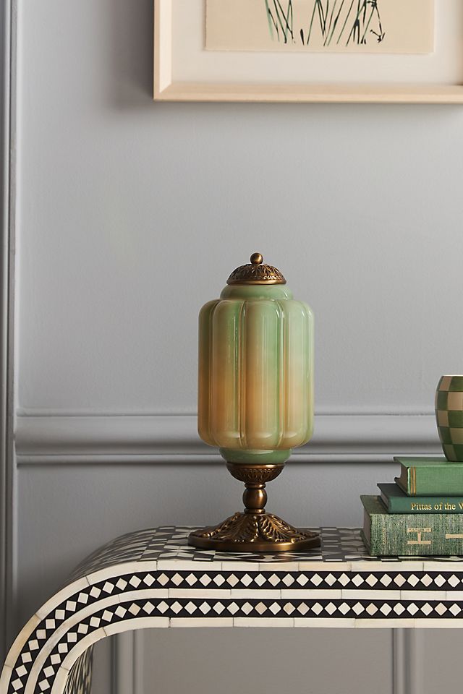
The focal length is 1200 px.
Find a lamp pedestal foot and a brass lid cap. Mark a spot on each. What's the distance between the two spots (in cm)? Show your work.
Lamp pedestal foot: pixel (255, 519), depth ≈ 144.3 cm
Brass lid cap: pixel (256, 273), depth ≈ 146.3 cm
Gap across the image ≈ 29.8 cm
Depth gap = 146.3 - 144.3 = 2.0 cm
Total distance = √(gap across the image² + depth gap²) = √(29.8² + 2.0²) = 29.9 cm
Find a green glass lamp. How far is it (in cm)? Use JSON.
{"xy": [256, 398], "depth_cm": 142.0}
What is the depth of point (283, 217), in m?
1.684
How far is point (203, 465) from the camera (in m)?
1.666
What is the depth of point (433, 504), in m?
1.393
